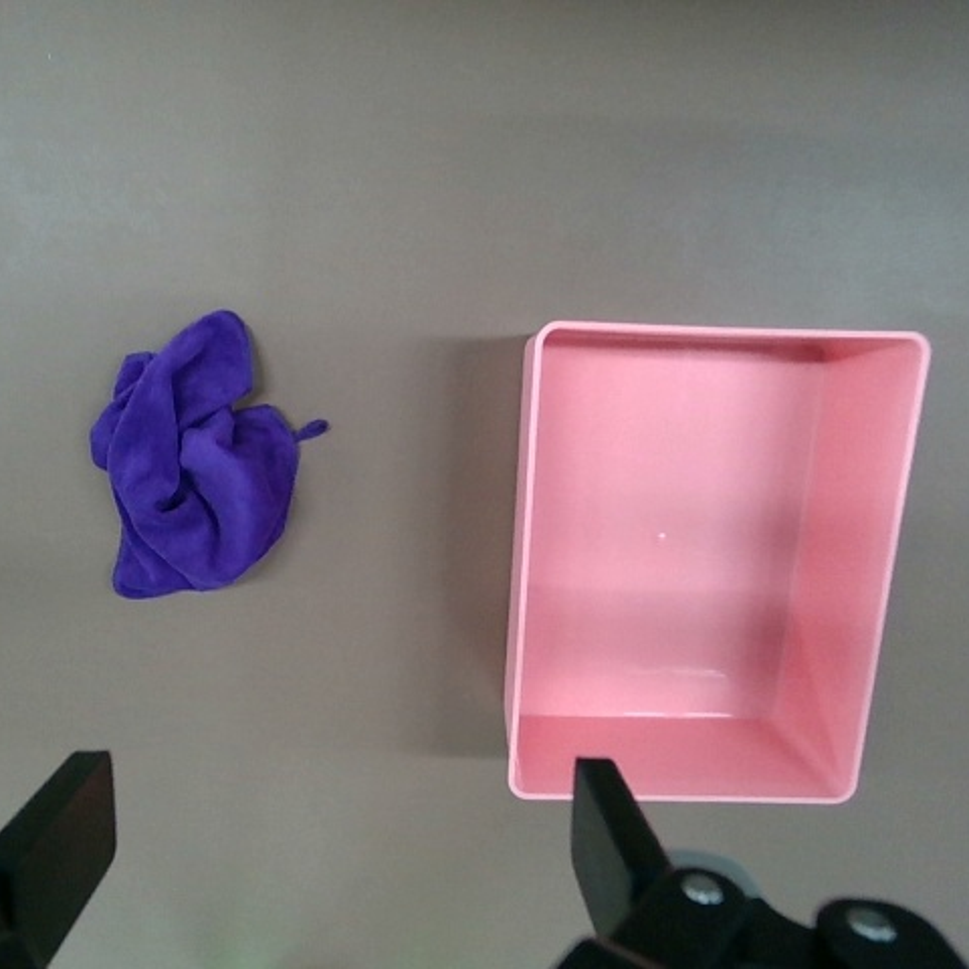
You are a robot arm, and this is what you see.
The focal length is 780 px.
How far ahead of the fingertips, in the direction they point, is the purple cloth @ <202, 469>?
Looks like 390 mm.

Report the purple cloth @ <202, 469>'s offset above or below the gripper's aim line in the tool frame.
28 mm up in the wrist view.

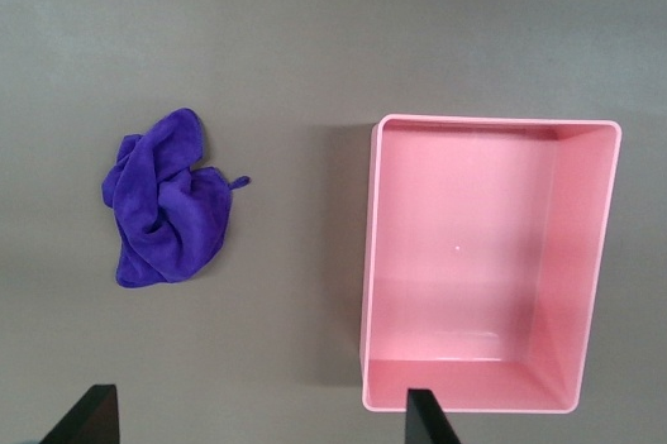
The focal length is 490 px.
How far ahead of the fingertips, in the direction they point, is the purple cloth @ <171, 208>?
Looks like 395 mm.

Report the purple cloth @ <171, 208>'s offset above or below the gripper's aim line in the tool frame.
27 mm up in the wrist view.

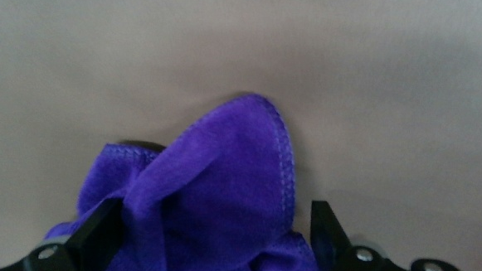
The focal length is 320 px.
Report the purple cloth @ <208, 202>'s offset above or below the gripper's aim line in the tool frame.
13 mm up in the wrist view.

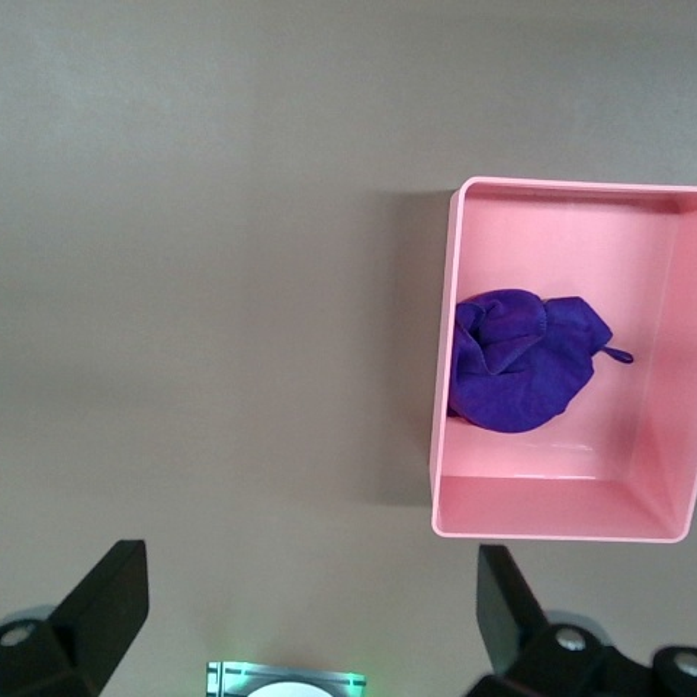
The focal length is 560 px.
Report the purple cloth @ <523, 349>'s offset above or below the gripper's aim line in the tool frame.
20 mm up in the wrist view.

